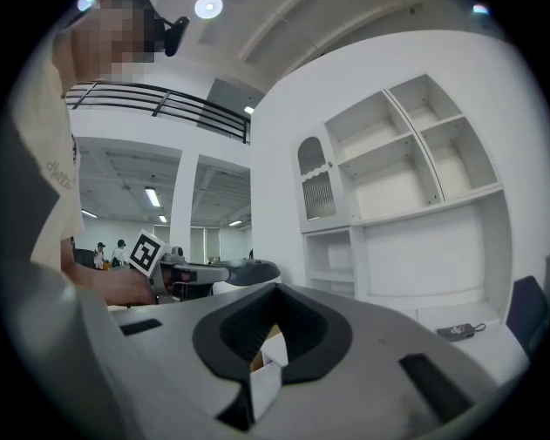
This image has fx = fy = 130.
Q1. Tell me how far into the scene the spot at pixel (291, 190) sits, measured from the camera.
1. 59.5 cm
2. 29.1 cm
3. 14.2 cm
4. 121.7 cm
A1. 4

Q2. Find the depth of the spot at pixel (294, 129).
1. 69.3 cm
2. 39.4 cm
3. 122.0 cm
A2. 3

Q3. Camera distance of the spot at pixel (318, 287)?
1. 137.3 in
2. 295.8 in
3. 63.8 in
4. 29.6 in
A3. 4

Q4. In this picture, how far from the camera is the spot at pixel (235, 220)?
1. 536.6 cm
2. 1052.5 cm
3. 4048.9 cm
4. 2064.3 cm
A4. 1

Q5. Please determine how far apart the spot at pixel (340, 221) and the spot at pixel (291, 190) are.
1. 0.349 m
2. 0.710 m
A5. 2

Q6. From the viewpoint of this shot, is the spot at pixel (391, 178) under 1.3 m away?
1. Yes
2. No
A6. 1

